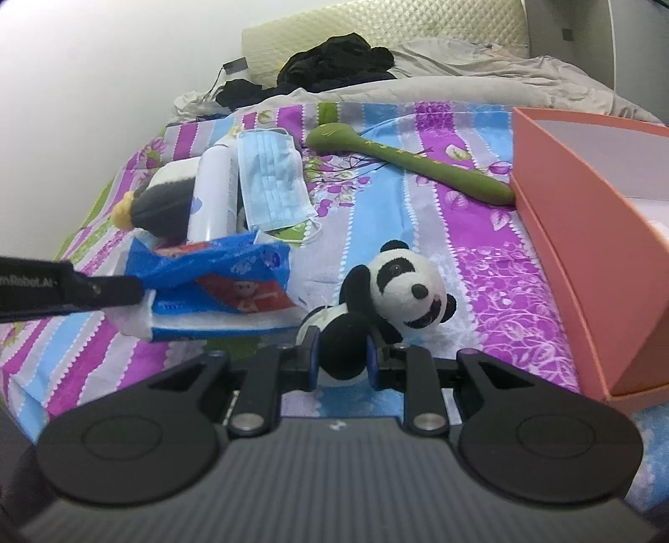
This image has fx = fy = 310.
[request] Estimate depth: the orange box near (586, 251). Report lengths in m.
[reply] 0.158 m.
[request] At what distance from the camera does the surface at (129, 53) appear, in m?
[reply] The depth is 1.182 m.
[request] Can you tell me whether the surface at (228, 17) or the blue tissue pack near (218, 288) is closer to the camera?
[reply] That's the blue tissue pack near (218, 288).
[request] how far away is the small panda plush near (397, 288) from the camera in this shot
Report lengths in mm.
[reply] I'd say 166 mm.
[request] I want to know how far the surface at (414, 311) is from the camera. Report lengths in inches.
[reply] Depth: 6.4 in.
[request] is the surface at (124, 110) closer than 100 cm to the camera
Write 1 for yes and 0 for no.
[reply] 0
